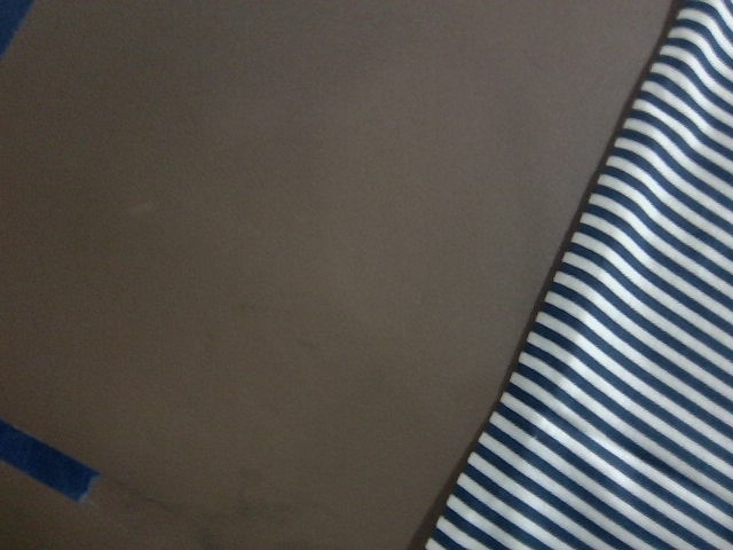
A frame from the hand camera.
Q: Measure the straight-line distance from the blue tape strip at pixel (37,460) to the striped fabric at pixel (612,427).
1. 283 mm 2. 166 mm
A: 2
